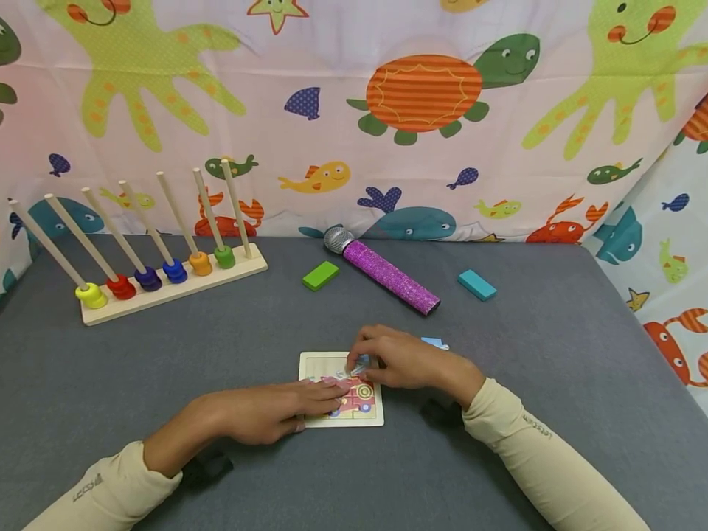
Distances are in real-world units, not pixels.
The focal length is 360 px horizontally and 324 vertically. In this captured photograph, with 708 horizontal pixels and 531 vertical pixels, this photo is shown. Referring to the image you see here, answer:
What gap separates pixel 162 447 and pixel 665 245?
2.553ft

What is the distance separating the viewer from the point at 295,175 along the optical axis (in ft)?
1.876

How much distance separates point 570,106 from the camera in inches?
19.37

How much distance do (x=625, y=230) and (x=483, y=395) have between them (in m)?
0.540

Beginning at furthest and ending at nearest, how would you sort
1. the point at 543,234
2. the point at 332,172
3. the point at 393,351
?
the point at 543,234
the point at 332,172
the point at 393,351

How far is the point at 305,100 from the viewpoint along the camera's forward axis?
47.8 cm

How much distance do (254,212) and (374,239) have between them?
227 mm

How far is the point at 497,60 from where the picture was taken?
0.445 meters

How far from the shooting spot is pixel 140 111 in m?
0.479

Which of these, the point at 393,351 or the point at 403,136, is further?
the point at 403,136

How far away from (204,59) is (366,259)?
0.379 metres

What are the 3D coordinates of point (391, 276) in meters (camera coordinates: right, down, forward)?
(0.061, 0.019, 0.581)

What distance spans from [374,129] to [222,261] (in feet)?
1.099

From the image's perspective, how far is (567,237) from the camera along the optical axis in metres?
0.710

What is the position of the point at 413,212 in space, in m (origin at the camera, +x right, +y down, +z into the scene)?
(0.106, -0.105, 0.638)

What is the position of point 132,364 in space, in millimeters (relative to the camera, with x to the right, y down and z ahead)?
(-304, 151, 488)

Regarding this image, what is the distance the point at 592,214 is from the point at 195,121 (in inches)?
27.57

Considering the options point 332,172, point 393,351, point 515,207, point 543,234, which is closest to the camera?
point 393,351

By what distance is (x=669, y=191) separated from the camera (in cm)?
60.9

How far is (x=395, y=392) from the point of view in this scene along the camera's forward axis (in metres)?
0.474

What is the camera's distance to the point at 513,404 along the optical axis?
379mm

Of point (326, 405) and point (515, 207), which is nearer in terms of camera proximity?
point (326, 405)
